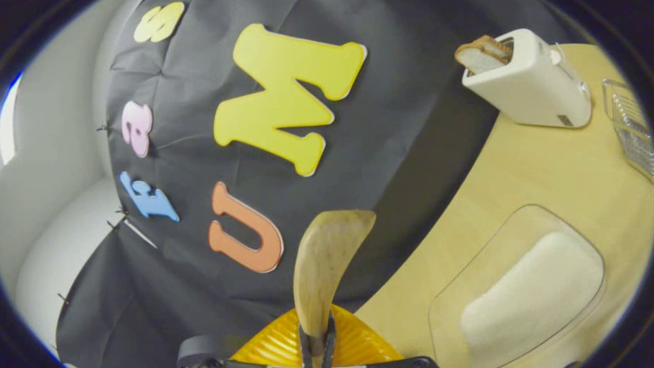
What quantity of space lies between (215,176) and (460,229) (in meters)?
0.685

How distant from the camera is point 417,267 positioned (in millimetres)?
561

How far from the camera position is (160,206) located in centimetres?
75.6

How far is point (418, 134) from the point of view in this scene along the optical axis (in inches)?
19.11

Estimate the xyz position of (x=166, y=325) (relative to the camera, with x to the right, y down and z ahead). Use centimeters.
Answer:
(-71.3, 67.0, 64.8)

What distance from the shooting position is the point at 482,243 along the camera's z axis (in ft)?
1.246

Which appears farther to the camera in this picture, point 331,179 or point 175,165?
point 175,165

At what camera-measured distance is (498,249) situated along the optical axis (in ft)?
1.066

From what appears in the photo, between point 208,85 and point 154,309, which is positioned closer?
point 208,85

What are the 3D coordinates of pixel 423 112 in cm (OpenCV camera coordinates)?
(21.0, -18.4, 46.0)

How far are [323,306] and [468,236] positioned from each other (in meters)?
0.467

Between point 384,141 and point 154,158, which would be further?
point 154,158

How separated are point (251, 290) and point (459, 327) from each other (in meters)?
0.808

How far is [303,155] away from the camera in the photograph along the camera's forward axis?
1.838ft

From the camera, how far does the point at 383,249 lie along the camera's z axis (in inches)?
25.79

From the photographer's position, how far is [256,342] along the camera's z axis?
0.258 ft

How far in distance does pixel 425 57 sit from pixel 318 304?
52.6 centimetres
